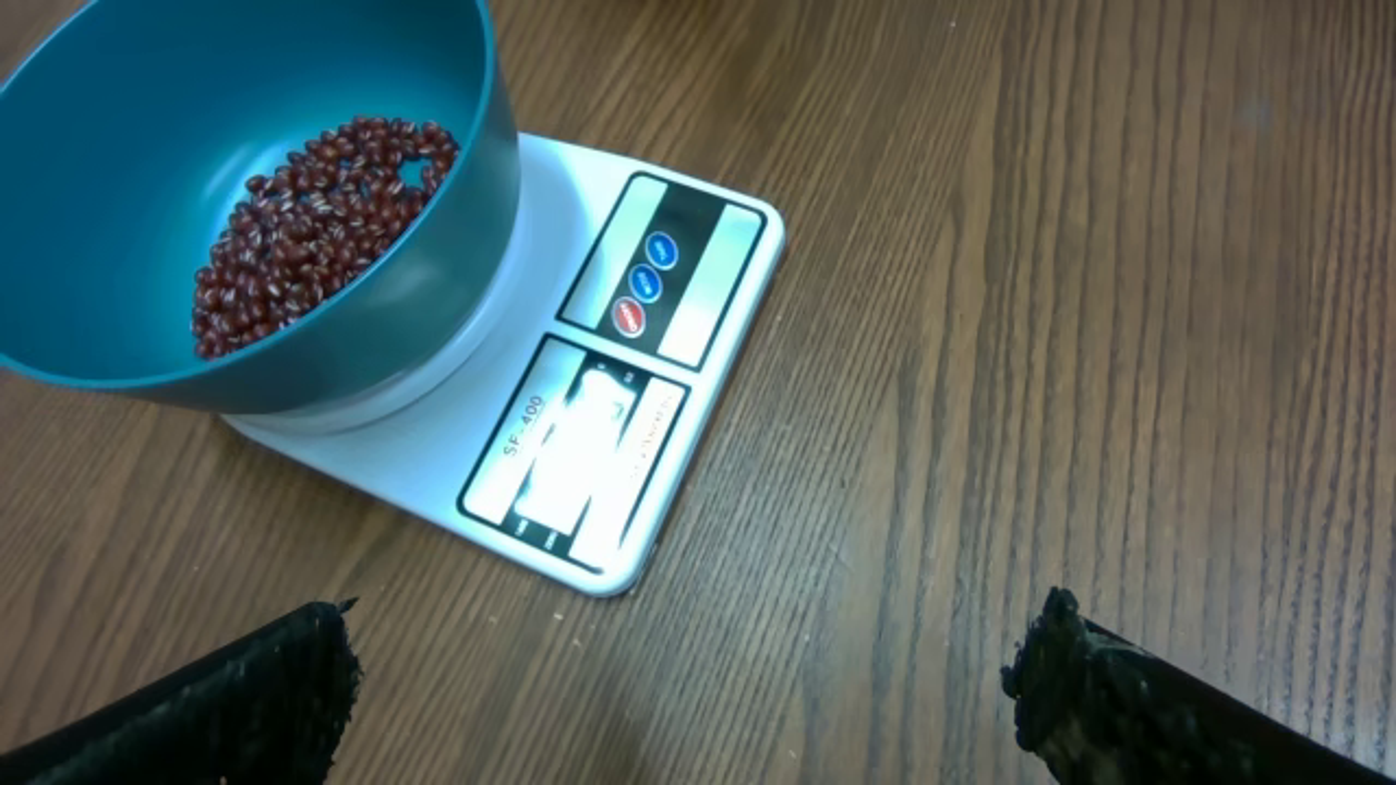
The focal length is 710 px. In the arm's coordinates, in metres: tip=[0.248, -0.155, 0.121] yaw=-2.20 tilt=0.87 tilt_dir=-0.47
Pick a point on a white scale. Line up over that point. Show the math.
White scale: pixel (526, 439)
Going straight down, the gripper lands at: (774, 674)
Gap right in the image ≈ -0.078 m
Gap up in the image ≈ 0.072 m
Image right, in the arm's axes = (cos(yaw), sin(yaw)) = (cos(-2.20), sin(-2.20)) = (-0.589, -0.808)
Image up, in the arm's axes = (-sin(yaw), cos(yaw)) = (0.808, -0.589)
Move = gap right * image right + gap up * image up = -0.078 * (-0.589, -0.808) + 0.072 * (0.808, -0.589) = (0.104, 0.021) m
Target = tip + move = (0.248, -0.155) + (0.104, 0.021) = (0.352, -0.134) m
Length of the move = sqrt(0.104^2 + 0.021^2) = 0.106 m
Lined up before the move (within 0.02 m)? 0.106 >= 0.02, so no
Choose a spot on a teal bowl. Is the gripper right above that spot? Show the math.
Teal bowl: pixel (162, 101)
Going straight down, the gripper lands at: (774, 674)
Gap right in the image ≈ -0.205 m
Gap up in the image ≈ 0.185 m
Image right, in the arm's axes = (cos(yaw), sin(yaw)) = (cos(-2.20), sin(-2.20)) = (-0.589, -0.808)
Image up, in the arm's axes = (-sin(yaw), cos(yaw)) = (0.808, -0.589)
Move = gap right * image right + gap up * image up = -0.205 * (-0.589, -0.808) + 0.185 * (0.808, -0.589) = (0.270, 0.057) m
Target = tip + move = (0.248, -0.155) + (0.270, 0.057) = (0.518, -0.098) m
Length of the move = sqrt(0.270^2 + 0.057^2) = 0.276 m
Lined up (within 0.02 m)? 0.276 >= 0.02, so no
